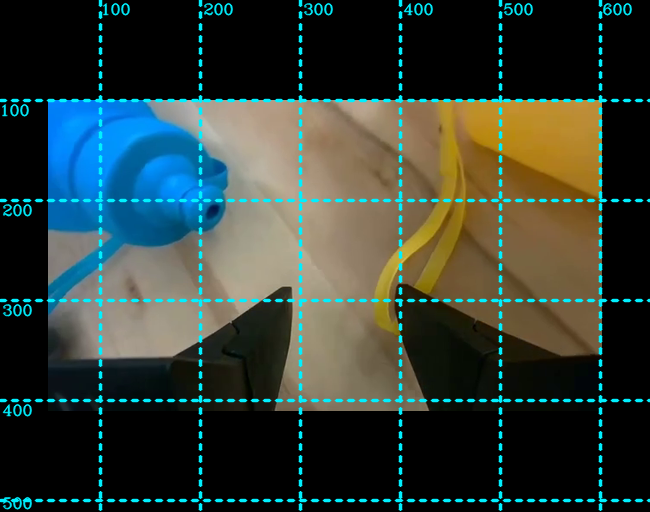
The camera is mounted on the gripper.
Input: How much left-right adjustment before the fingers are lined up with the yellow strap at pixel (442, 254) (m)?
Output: 0.036 meters to the right
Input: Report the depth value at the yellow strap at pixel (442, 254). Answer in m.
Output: 0.110 meters
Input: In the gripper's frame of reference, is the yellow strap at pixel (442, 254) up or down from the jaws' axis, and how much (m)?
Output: 0.017 meters up
